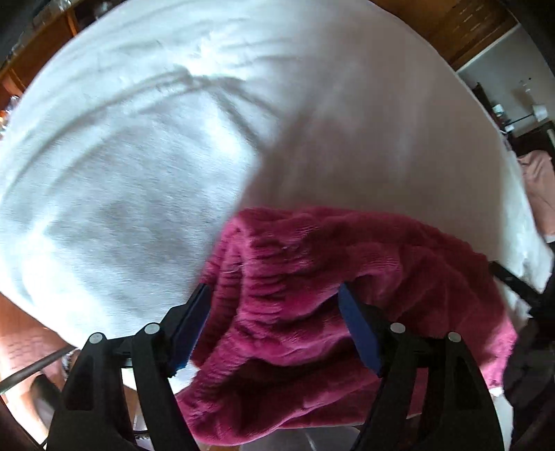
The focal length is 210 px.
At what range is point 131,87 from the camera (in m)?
0.166

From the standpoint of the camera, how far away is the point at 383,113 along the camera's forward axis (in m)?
0.225

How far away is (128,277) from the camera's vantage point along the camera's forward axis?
0.158m

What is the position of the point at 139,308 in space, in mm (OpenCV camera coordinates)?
(-124, 72, 156)

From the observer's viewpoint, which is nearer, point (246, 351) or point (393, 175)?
point (246, 351)

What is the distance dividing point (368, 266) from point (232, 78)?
0.231m

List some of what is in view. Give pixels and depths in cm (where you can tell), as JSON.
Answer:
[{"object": "pink pillow", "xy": [541, 180]}, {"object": "white cover", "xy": [138, 138], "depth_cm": 17.1}]

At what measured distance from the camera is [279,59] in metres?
0.203

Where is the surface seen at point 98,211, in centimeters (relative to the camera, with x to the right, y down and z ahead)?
(-17.6, -1.8, 15.7)

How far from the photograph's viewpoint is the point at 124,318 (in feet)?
0.499

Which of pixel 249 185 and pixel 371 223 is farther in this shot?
pixel 249 185

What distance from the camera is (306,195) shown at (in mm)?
207

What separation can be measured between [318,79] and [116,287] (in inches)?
12.49

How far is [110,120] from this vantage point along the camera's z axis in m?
0.162

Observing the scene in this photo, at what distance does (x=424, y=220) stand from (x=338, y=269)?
191mm

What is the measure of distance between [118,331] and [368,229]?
242mm

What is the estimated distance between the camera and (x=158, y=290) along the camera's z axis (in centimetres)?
16.1
